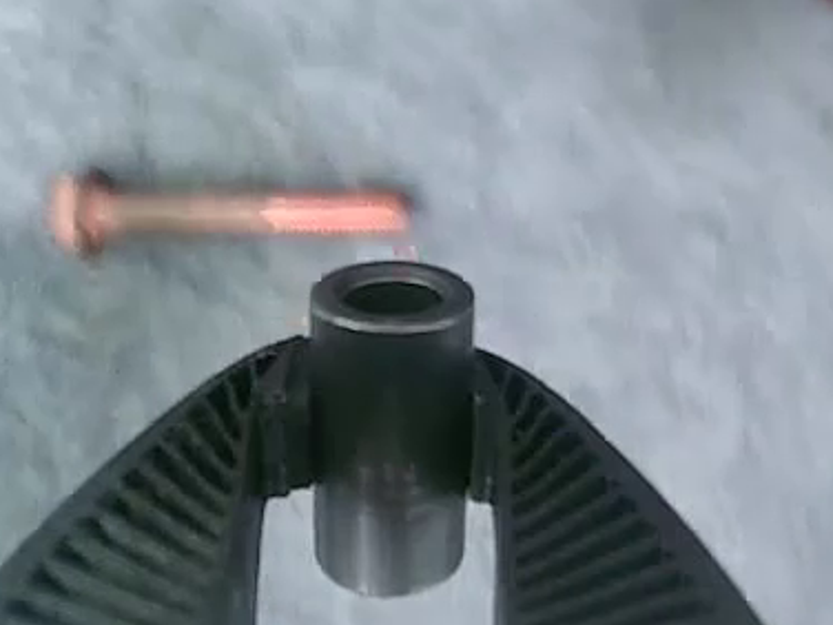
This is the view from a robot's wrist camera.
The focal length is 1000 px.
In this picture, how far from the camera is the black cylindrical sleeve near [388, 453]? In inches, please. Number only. 4.7
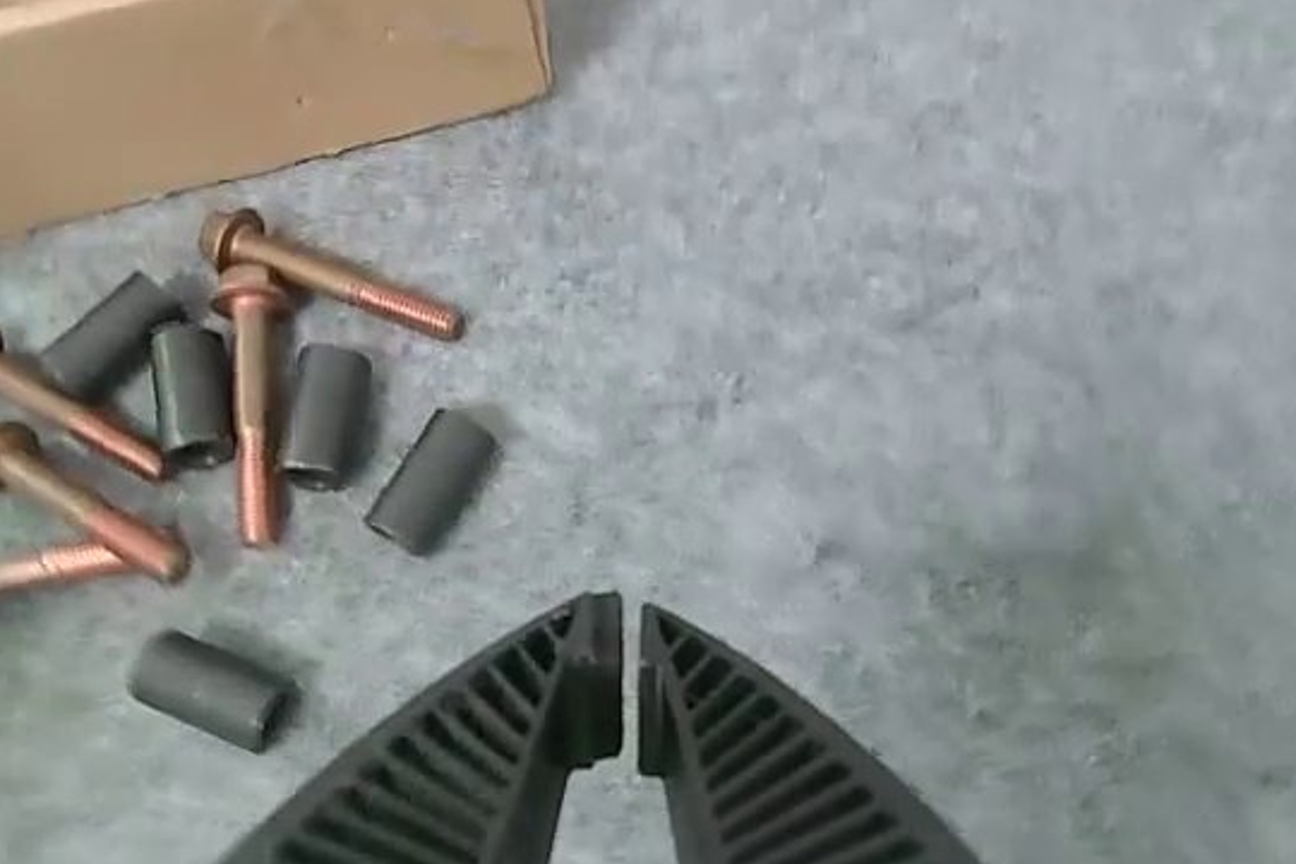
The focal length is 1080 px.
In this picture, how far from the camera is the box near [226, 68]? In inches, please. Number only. 11.0
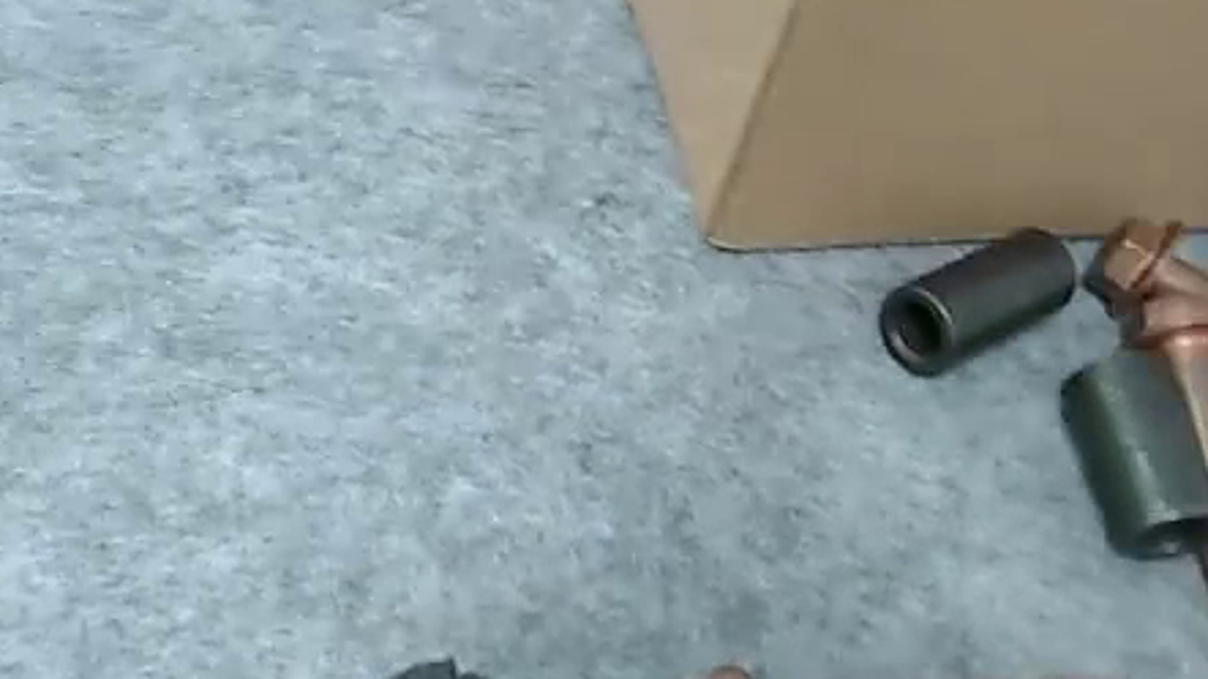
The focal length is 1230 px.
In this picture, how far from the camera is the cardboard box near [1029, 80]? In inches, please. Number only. 8.5
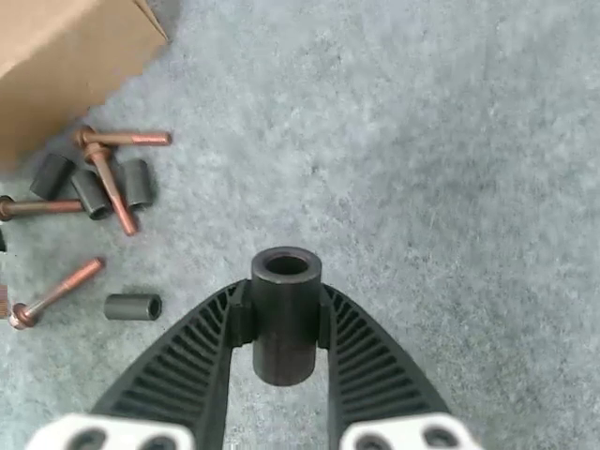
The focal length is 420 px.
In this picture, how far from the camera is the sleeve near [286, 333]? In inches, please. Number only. 4.8
